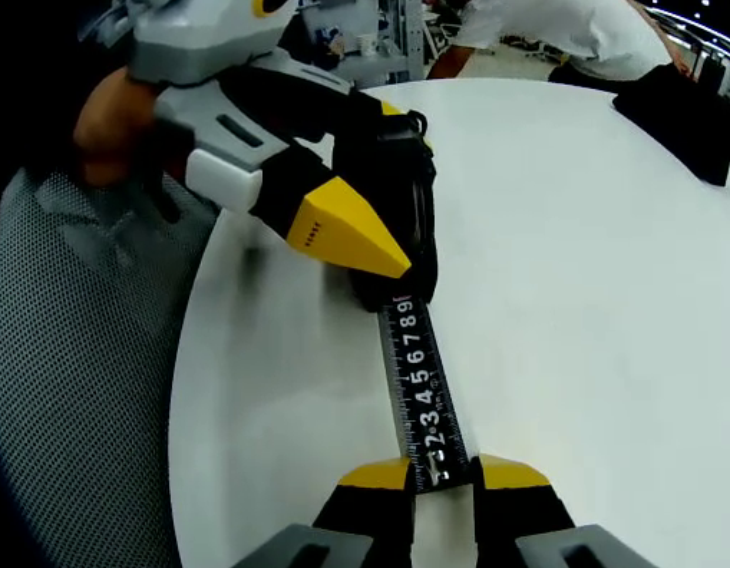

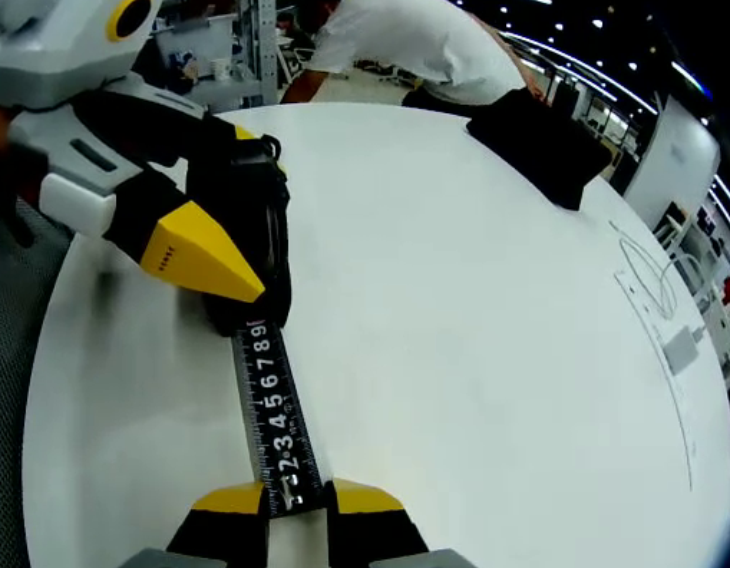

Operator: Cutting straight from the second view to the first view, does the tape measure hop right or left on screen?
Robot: right
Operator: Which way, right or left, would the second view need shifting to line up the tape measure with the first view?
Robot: right
